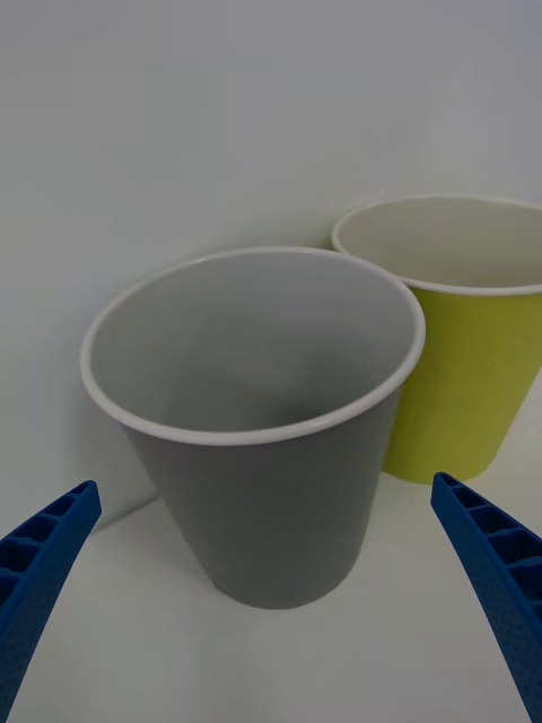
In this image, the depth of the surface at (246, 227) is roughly 37.3 cm.
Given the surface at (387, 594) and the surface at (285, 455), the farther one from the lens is the surface at (387, 594).
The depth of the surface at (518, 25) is 43.8 cm.
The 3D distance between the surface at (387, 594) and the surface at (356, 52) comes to 44.3 cm.
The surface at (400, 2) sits 36.1 cm from the camera.
